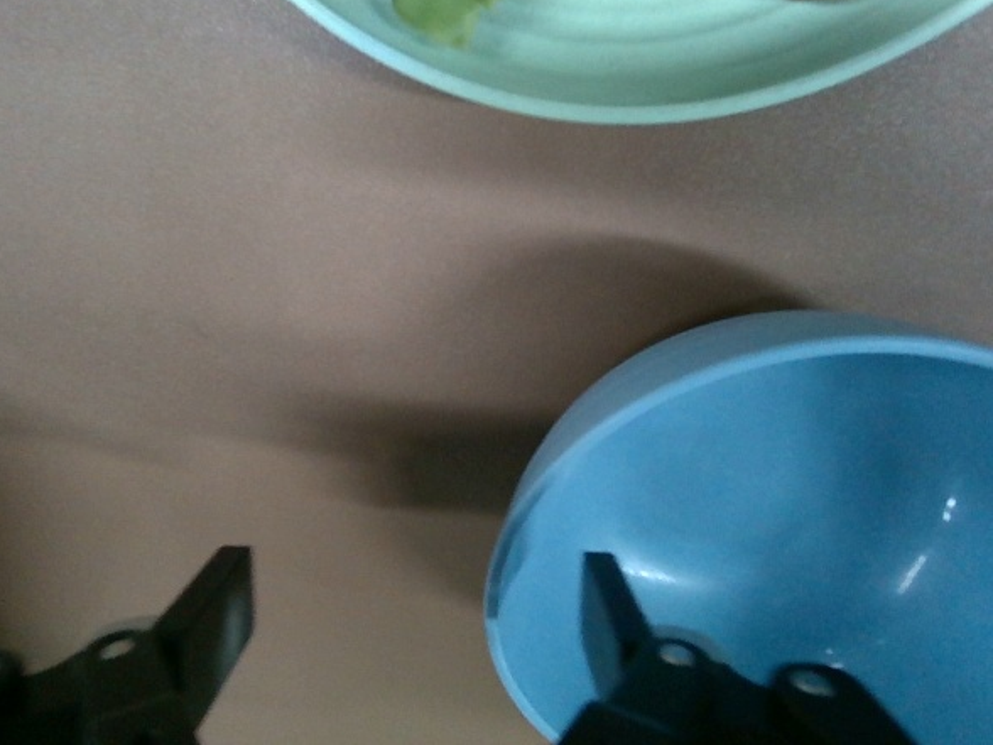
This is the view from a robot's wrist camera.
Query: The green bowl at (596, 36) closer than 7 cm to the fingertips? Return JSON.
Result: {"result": false}
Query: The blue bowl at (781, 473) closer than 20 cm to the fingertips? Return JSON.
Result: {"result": true}
